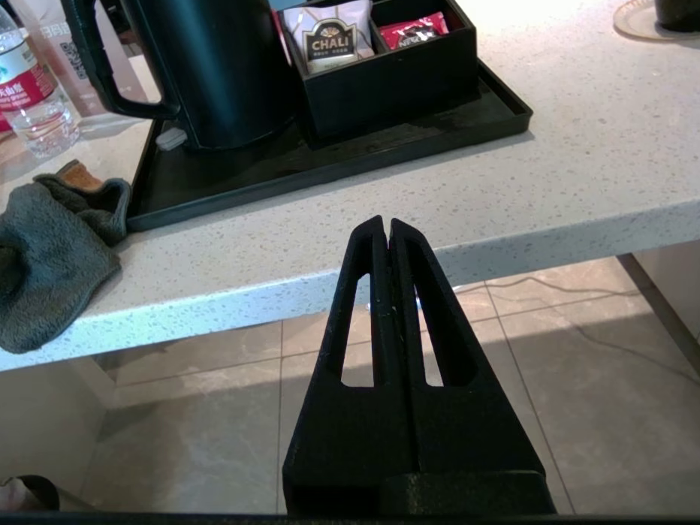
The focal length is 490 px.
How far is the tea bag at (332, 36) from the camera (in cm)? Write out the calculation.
Physical size ≈ 7.5 cm
Opposite edges: (295, 41), (370, 32)
Size in pixels = sqrt((370 - 295)^2 + (41 - 32)^2) = 76 px
Distance from the camera = focal length * physical size / size in pixels = 490 * 7.5 / 76 = 48.4 cm
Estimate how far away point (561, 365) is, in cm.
121.3
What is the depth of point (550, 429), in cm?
111.7
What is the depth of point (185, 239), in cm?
41.9
